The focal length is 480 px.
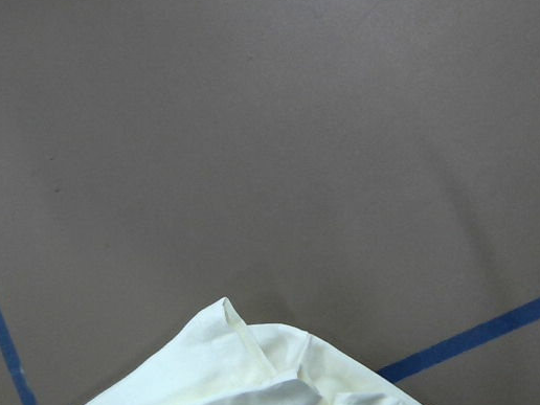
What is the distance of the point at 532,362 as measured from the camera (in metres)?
0.252

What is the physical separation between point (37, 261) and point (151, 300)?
82 millimetres

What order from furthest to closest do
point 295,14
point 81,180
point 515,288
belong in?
point 81,180
point 295,14
point 515,288

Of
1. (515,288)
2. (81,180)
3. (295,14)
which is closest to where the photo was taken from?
(515,288)

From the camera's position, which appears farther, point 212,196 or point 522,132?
point 212,196

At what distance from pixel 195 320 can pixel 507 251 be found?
0.181 metres

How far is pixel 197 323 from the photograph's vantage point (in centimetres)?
29.0

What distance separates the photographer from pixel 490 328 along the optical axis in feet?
0.843

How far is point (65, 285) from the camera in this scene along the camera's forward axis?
315mm

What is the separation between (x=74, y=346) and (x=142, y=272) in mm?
64

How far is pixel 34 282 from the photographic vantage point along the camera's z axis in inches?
12.62

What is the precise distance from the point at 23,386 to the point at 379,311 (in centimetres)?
22.9

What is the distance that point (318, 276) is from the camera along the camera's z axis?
0.279 metres

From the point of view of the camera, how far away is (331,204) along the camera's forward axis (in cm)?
27.9

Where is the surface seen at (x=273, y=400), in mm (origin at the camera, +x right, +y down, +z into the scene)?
(2, 110, 275)

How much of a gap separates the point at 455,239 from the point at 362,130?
8.0 cm

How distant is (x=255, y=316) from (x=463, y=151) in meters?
0.152

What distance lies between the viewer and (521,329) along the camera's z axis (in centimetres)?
25.4

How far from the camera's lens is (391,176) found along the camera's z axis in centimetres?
27.2

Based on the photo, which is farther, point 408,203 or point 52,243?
point 52,243

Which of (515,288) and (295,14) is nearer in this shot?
(515,288)

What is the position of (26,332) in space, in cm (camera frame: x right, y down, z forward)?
(-15.5, 8.2, 32.0)

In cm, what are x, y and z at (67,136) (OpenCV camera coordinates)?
(-13.1, -4.3, 31.9)
